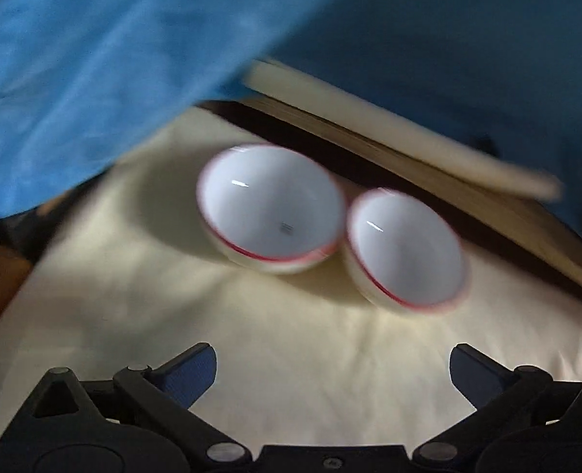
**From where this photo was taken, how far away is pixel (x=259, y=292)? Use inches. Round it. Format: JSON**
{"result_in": 9}

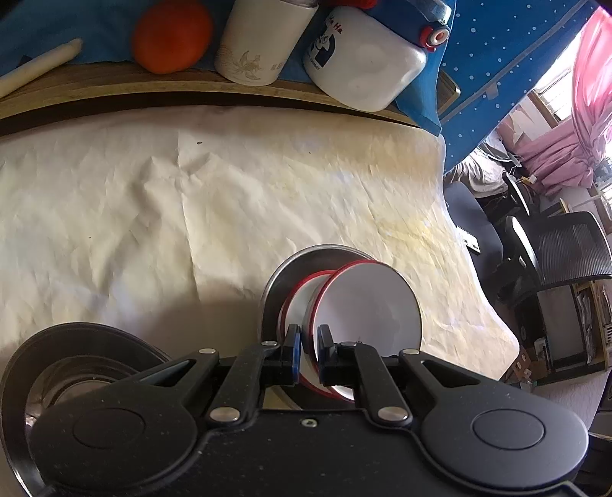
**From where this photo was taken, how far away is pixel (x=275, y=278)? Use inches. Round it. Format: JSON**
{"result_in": 7}

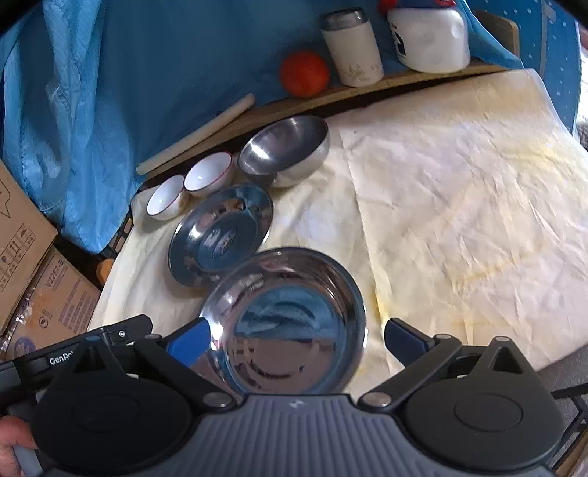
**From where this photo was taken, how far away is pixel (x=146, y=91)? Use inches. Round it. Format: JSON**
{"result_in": 13}

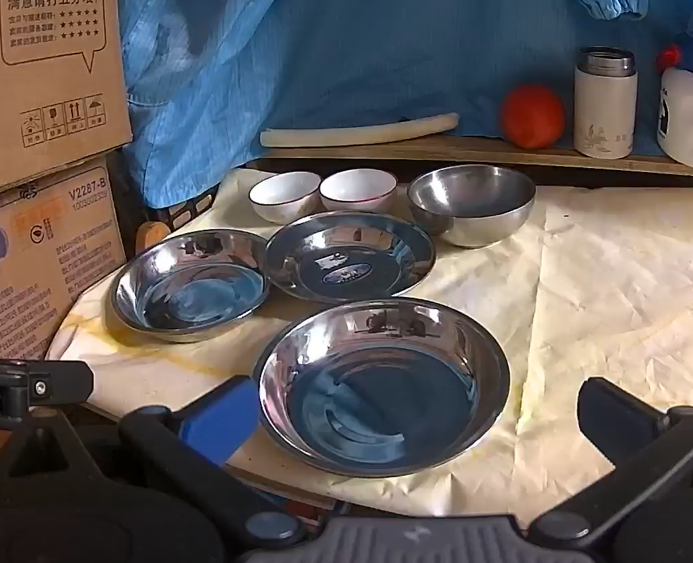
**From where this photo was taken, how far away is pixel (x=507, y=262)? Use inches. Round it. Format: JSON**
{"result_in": 18}

